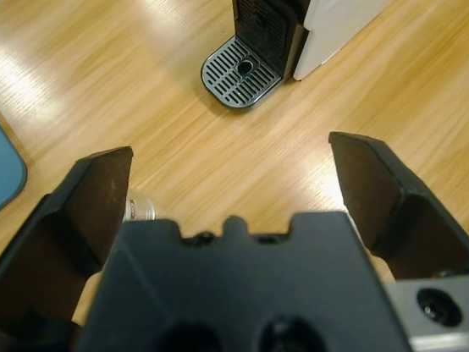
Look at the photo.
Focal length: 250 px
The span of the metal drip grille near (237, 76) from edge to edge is 0.08 m.
